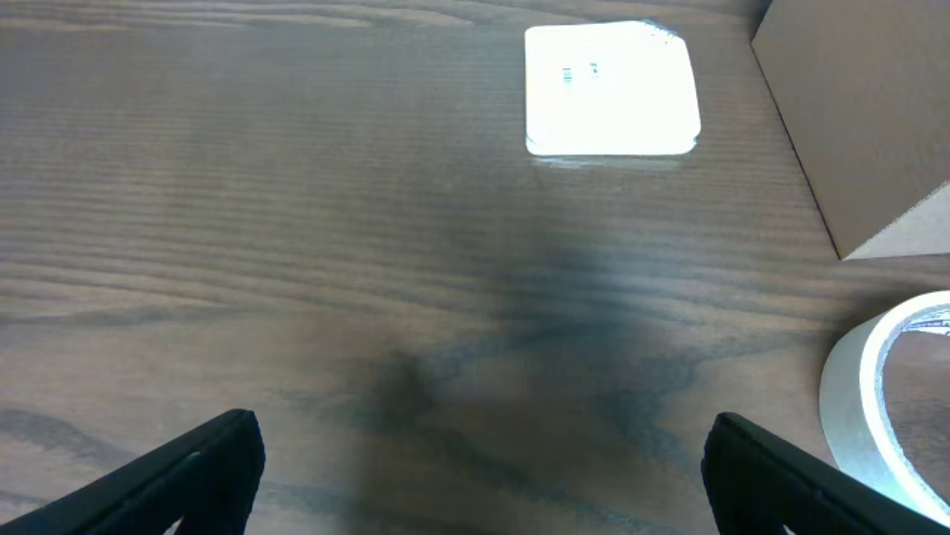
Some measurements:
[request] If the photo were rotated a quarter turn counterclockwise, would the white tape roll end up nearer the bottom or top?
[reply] Top
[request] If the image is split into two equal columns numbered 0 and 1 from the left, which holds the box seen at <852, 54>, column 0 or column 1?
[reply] Column 1
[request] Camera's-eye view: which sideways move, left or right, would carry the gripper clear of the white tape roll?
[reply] Left
